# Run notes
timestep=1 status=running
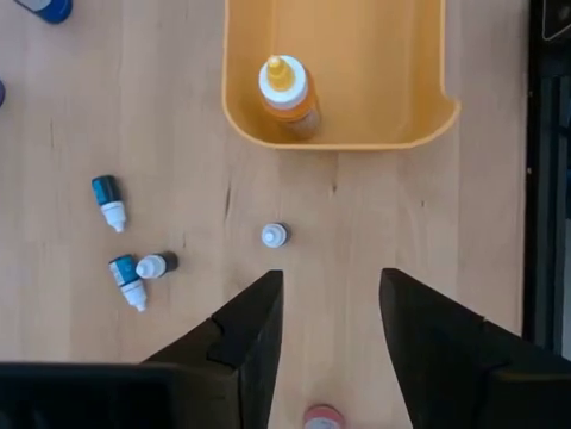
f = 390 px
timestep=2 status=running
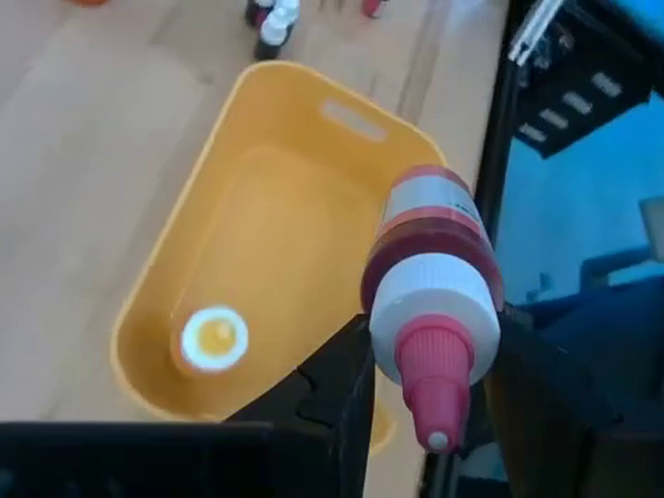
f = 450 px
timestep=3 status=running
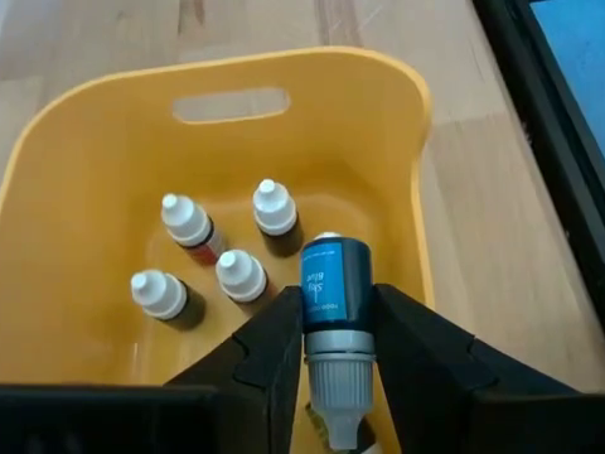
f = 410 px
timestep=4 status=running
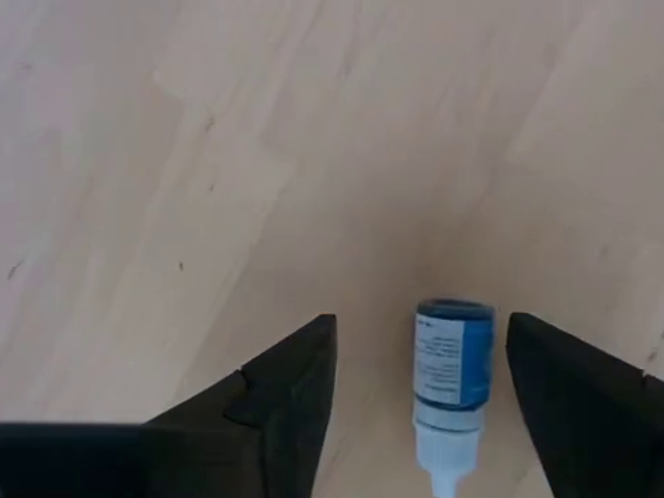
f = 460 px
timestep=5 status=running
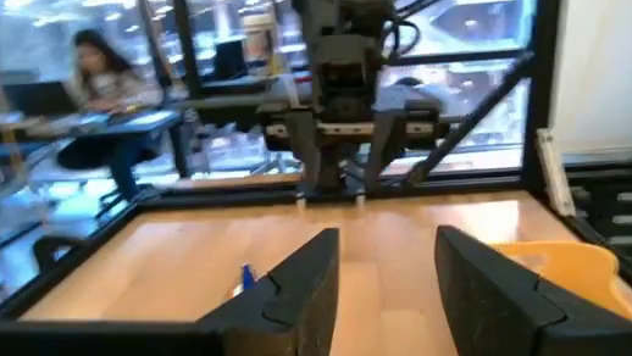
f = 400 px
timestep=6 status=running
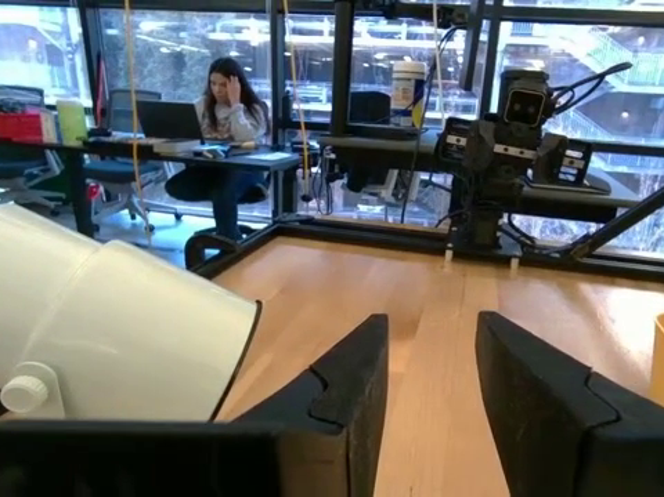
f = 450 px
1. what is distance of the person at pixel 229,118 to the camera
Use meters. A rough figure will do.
About 2.63 metres from the camera.
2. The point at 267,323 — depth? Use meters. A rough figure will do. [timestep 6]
That's 0.52 metres.
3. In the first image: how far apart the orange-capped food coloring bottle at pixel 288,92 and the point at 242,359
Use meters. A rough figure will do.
About 0.18 metres apart.
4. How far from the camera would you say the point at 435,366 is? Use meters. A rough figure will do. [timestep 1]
Estimated at 0.07 metres.
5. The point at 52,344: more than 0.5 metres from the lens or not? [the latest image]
No
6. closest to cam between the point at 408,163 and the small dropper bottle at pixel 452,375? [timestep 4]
The nearer one is the small dropper bottle at pixel 452,375.
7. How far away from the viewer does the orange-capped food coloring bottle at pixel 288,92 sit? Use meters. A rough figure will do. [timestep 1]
Around 0.22 metres.
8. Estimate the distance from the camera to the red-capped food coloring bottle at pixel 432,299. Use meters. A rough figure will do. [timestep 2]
I'd say 0.09 metres.
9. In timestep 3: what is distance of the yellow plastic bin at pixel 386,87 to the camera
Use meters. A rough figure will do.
Its depth is about 0.14 metres.
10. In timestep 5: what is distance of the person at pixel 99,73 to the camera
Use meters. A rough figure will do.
It's roughly 2.42 metres from the lens.
